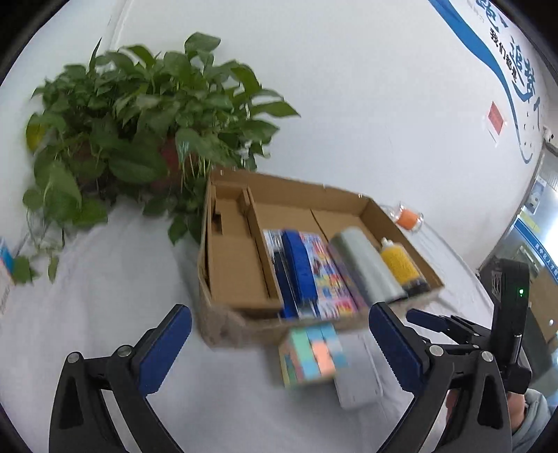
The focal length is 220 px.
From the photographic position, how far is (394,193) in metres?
0.75

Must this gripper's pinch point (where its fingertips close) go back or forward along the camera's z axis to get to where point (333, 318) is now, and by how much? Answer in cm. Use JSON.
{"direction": "forward", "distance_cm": 10.9}

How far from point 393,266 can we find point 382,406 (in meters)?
0.25

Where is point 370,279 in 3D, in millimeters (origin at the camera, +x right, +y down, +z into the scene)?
(147, 69, 314)

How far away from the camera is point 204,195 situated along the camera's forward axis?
41.3 cm

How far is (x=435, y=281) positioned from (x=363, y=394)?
11.36 inches

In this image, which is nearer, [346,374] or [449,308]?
[346,374]

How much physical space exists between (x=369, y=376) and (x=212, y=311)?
245 millimetres

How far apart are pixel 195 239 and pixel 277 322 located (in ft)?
0.83

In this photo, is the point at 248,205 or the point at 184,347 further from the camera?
the point at 248,205

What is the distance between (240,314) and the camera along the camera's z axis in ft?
0.76

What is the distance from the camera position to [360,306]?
301mm

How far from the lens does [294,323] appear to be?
0.730 ft

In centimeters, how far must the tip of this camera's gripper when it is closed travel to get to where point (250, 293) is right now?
13.4

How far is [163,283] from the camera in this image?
0.30 metres

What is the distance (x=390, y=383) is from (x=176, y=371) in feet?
1.02

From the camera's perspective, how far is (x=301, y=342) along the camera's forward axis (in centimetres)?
22.2

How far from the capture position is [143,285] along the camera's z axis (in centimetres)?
28.6

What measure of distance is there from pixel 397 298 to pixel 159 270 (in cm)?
39.0

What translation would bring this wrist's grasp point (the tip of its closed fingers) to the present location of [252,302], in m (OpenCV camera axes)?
(-0.029, 0.040, 0.103)

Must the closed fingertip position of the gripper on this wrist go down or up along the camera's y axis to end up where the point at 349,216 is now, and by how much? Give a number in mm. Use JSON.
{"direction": "up", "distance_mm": 94}

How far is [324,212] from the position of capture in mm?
579

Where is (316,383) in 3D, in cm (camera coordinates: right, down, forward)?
(5.2, 19.9, 23.7)

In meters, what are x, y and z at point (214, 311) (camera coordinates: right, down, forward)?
(-0.065, 0.076, 0.201)
